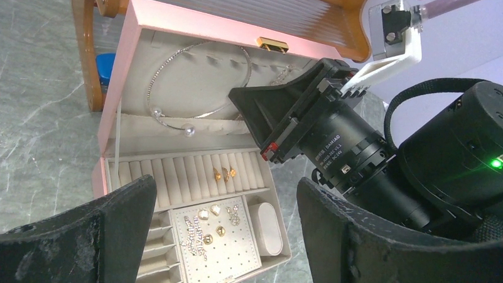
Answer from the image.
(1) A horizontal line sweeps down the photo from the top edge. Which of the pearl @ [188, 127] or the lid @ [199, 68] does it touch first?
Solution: The lid
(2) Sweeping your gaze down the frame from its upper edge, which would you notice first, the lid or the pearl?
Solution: The lid
